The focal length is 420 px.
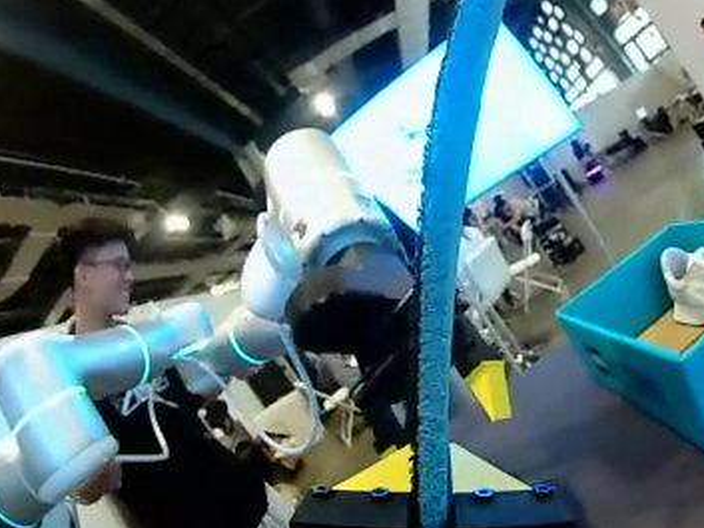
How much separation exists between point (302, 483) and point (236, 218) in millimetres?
4942

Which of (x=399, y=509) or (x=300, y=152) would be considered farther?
(x=300, y=152)

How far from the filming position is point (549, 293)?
394.5 centimetres

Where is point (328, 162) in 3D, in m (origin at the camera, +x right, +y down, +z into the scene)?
(-0.027, -0.106, 0.433)

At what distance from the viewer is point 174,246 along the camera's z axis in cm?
689.6

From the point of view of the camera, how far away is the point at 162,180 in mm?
6241

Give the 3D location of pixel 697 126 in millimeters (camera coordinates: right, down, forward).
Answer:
(4378, -1959, 3920)

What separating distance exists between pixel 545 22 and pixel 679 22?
2947 mm

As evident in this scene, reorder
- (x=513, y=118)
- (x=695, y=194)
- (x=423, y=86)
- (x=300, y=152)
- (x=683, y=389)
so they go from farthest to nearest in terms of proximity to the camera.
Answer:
1. (x=695, y=194)
2. (x=423, y=86)
3. (x=513, y=118)
4. (x=300, y=152)
5. (x=683, y=389)

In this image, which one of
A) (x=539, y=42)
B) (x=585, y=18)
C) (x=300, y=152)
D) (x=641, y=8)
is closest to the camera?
(x=300, y=152)

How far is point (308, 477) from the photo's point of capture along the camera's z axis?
358.7cm

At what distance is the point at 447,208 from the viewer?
0.07 m

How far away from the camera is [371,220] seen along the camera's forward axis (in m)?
0.37

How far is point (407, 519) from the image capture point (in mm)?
72

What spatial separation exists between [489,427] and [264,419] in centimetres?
411.7

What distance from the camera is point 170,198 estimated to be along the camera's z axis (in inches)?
260.77

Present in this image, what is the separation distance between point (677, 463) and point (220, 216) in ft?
23.95

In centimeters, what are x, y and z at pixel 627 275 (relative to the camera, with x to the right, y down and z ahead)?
(48.2, 1.5, 62.8)

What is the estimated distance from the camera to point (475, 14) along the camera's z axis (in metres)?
0.06

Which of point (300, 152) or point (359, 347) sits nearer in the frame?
point (359, 347)

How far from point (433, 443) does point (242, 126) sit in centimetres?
699.3

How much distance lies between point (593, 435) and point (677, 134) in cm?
696.9

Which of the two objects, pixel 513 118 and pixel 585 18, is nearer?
pixel 513 118
